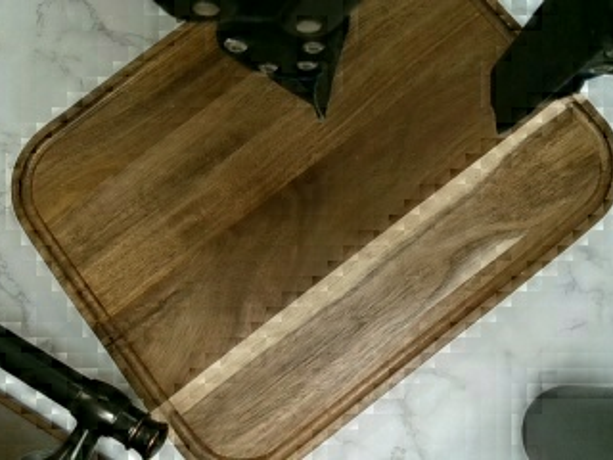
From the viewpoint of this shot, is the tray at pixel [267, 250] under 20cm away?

No.

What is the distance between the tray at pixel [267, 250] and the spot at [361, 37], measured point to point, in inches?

Close to 7.1in.

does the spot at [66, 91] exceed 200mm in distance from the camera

Yes.

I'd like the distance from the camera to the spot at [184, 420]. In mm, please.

That's 415mm.

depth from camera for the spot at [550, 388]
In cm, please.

It's about 42.3cm away.

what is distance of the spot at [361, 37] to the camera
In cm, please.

Estimated at 45.8cm.

